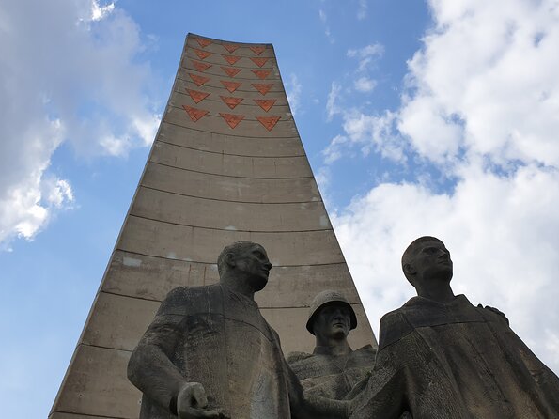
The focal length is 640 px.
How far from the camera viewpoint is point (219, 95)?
538 inches

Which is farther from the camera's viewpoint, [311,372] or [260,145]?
[260,145]

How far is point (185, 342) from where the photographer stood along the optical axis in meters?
3.73

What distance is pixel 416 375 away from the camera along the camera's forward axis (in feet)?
11.4

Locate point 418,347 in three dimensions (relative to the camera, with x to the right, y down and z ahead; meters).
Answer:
(0.77, 0.77, 3.55)

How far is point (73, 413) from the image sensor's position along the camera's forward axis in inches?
264

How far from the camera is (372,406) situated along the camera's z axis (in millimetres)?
3546

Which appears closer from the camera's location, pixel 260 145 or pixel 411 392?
pixel 411 392

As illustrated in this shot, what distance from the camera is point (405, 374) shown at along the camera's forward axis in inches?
139

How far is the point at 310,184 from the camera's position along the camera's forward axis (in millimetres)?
10938

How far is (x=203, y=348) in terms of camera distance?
12.1 ft

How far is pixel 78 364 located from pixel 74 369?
0.09 m

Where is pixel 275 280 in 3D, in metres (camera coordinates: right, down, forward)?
(-0.05, 0.99, 8.88)

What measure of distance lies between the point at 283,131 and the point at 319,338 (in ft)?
23.1

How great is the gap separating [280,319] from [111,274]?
2.31m

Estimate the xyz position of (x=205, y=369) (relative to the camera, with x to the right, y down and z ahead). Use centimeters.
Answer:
(-42, 90, 357)

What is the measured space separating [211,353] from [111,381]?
394 centimetres

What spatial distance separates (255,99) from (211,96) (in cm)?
93

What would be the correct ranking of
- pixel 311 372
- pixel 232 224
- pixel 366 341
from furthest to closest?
1. pixel 232 224
2. pixel 366 341
3. pixel 311 372

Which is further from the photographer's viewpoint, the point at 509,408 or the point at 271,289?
the point at 271,289

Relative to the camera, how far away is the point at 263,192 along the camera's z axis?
10.7 metres

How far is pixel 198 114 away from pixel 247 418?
32.3ft

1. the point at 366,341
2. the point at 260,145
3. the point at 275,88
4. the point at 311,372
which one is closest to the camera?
the point at 311,372
